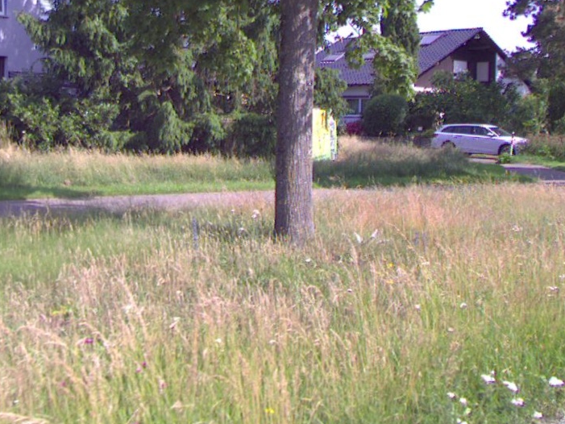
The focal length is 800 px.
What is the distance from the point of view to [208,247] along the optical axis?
745cm

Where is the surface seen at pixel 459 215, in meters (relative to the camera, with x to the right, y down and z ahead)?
(1.94, 0.02, 9.70)

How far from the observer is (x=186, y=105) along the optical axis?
848 inches

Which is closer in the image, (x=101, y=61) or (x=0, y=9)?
(x=101, y=61)

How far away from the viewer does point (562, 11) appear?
38049 mm

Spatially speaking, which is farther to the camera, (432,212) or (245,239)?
(432,212)

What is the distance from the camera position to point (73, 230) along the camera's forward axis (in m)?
7.82

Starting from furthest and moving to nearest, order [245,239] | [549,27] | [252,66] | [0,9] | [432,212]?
[549,27]
[0,9]
[252,66]
[432,212]
[245,239]

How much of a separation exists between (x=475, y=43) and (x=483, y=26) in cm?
261

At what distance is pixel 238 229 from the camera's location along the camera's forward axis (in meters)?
8.33

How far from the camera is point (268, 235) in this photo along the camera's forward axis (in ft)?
26.7

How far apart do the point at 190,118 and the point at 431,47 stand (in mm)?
36638

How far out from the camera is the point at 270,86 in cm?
2369

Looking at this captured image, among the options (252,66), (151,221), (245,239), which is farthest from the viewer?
(252,66)

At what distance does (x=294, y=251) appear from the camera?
7.54m

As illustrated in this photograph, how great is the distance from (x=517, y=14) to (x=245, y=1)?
35.4 metres

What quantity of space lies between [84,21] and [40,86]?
3.58 m

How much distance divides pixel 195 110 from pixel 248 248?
1510cm

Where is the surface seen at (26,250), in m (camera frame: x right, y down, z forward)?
(-2.36, 0.36, 7.17)

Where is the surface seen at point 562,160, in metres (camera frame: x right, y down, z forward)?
(9.25, -1.75, 29.41)

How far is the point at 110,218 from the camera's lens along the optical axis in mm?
8618

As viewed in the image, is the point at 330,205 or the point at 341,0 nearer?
the point at 341,0

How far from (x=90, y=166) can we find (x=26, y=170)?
1.34 metres
